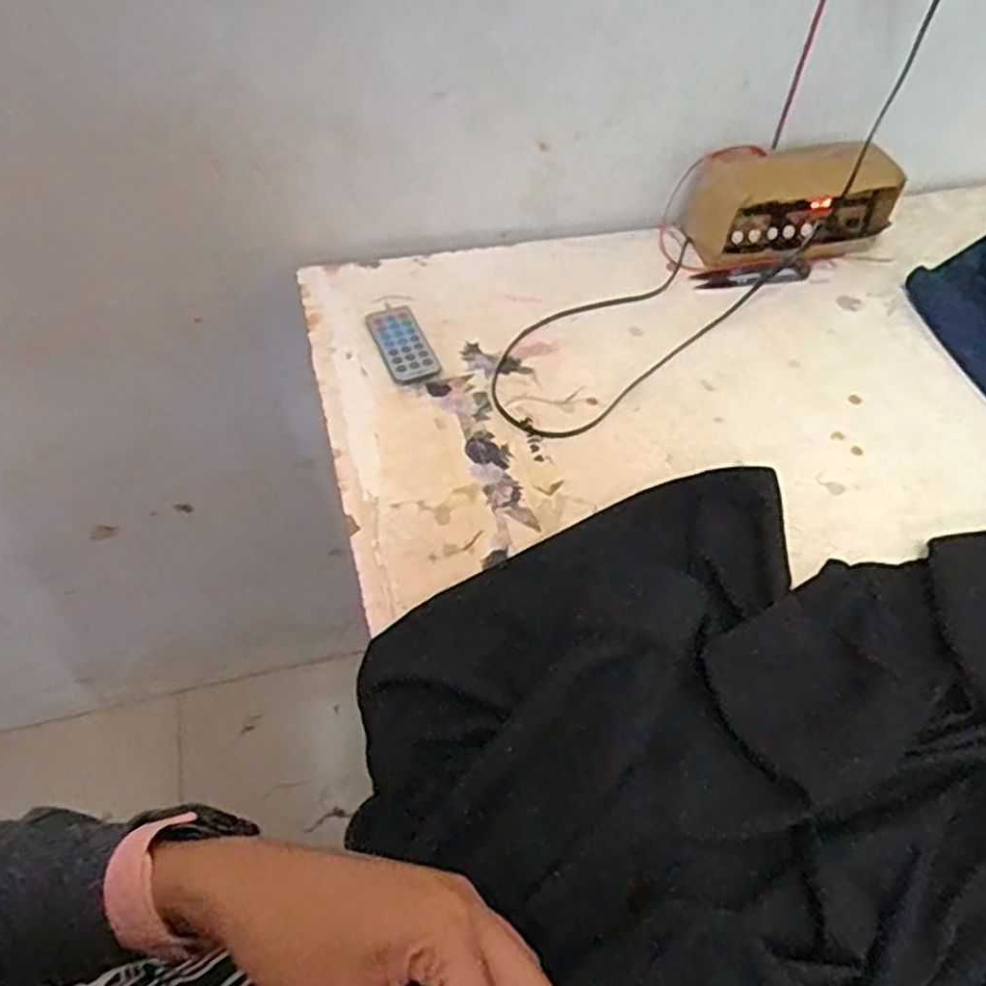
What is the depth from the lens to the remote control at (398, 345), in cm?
63.8
